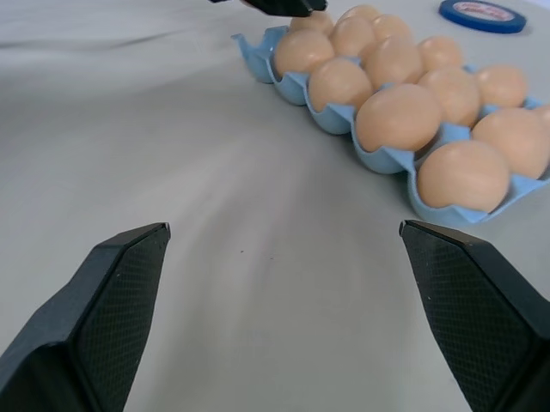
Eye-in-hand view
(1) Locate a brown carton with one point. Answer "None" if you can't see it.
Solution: None
